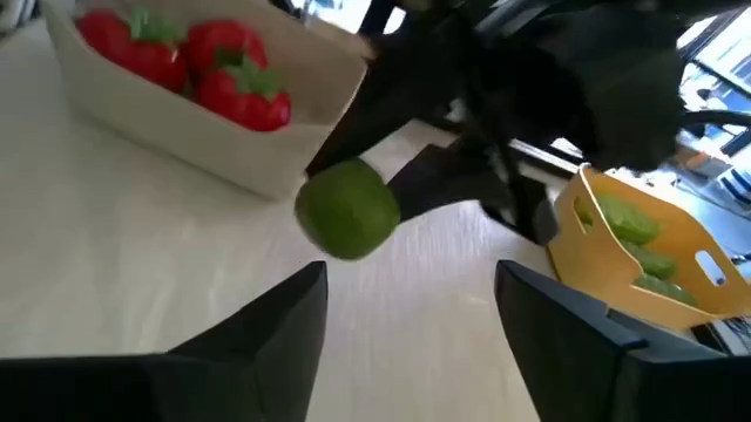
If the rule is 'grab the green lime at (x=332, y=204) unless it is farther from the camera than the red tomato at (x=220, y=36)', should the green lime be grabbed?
yes
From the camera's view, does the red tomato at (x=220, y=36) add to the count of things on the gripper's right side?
no
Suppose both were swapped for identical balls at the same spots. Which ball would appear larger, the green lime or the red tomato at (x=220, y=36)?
the green lime
